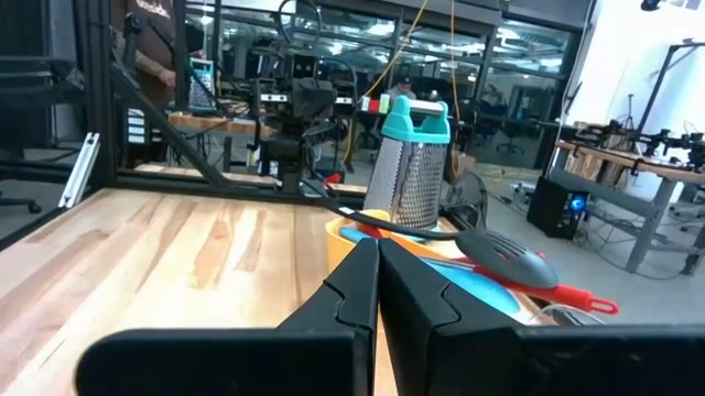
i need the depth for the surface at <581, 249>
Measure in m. 3.143 m.
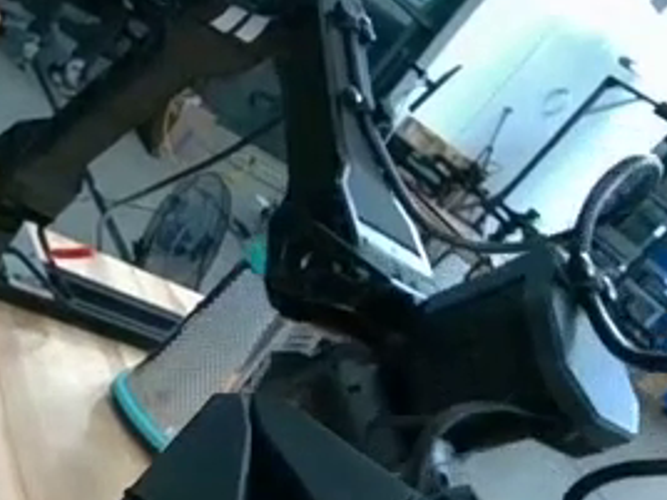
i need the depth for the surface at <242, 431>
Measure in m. 0.090 m.
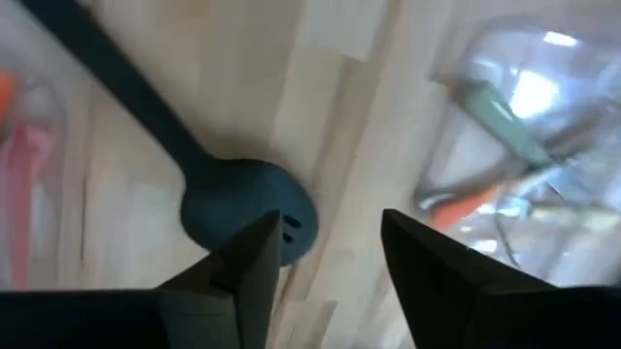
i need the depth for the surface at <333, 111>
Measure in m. 0.190 m.
